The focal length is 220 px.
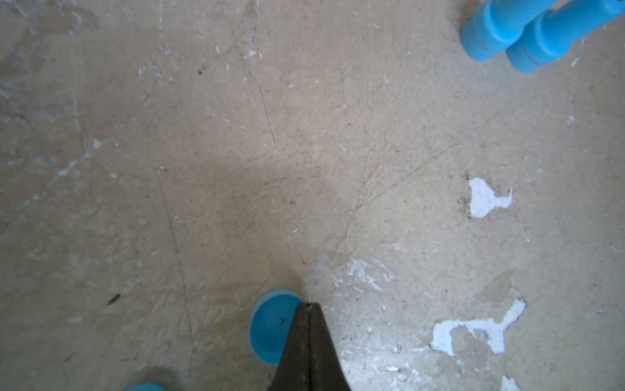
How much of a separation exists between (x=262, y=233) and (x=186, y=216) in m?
0.03

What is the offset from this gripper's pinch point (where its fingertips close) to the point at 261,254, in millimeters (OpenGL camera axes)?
(-22, 24, -4)

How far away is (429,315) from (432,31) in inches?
5.75

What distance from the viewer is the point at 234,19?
10.5 centimetres

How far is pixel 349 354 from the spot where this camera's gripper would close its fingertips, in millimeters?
30

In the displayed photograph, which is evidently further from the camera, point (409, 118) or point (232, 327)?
point (409, 118)

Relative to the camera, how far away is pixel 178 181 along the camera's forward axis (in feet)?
0.31

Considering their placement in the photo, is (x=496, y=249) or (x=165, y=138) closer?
(x=165, y=138)

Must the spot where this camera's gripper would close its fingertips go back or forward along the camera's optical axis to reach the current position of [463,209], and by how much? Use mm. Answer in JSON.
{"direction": "forward", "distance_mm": 25}

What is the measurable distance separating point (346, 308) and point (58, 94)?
15.0 centimetres

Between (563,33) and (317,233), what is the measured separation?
0.16m

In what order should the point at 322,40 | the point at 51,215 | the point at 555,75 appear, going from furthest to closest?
1. the point at 555,75
2. the point at 322,40
3. the point at 51,215

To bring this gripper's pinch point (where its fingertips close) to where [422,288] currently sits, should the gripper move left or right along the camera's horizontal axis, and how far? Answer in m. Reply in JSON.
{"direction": "right", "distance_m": 0.058}

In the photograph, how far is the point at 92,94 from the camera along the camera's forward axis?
3.59 inches

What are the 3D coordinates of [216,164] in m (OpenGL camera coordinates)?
(-0.042, 0.011, -0.098)

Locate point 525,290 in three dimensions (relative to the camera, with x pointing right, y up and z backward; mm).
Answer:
(123, -52, -124)

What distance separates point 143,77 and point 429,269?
6.31 inches

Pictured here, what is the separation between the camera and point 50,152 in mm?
87

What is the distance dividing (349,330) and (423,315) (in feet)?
0.13

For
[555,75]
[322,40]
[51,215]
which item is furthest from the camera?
[555,75]

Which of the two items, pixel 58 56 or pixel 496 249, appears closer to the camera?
pixel 58 56

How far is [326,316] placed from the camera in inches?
4.04

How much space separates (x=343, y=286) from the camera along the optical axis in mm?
105

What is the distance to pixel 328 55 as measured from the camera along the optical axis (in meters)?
0.11

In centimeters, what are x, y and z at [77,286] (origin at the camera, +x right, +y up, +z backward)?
(-9.1, -3.5, -8.6)

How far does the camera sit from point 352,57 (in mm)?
115

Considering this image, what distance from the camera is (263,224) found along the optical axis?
3.95 inches
